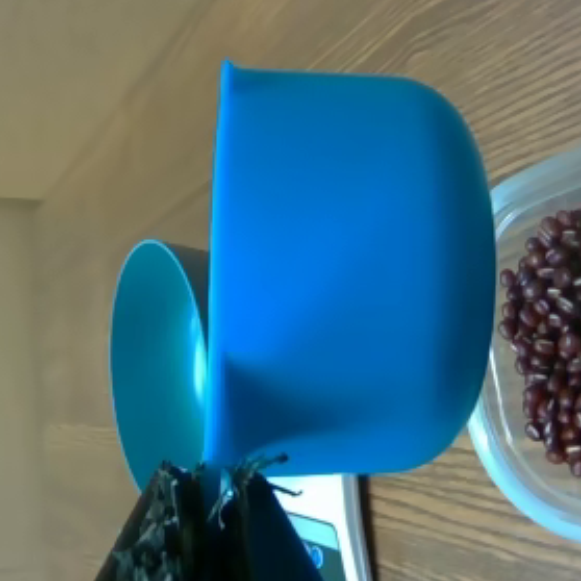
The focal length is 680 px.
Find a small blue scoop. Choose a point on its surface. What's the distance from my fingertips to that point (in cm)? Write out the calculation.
Where the fingertips would meet: pixel (226, 505), depth ≈ 9.5 cm
Small blue scoop: pixel (350, 221), depth ≈ 9.4 cm
Forward = object depth - fingertip depth = 9.4 - 9.5 = -0.1 cm
Right of the fingertips ≈ 1.7 cm
Down from the fingertips ≈ -4.0 cm
Total distance = √(forward² + right² + down²) = √((-0.1)² + 1.7² + (-4.0)²) = 4.3 cm
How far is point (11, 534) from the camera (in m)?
1.123
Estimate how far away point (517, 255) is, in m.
0.242
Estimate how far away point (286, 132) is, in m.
0.098
